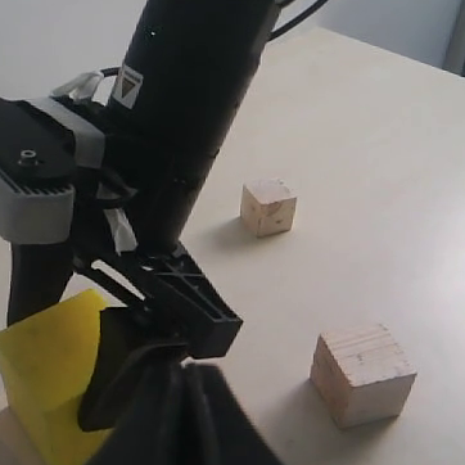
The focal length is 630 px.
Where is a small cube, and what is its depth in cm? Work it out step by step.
Pixel: (362, 377)
Opposite edges: (315, 385), (409, 362)
Size in pixels = sqrt((409 - 315)^2 + (385 - 362)^2) = 97 px
Physical size ≈ 6.9 cm
Distance from the camera = focal length * physical size / size in pixels = 630 * 6.9 / 97 = 44.8 cm
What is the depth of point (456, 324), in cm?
53.2
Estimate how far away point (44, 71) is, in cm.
71.4
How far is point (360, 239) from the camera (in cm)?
61.9
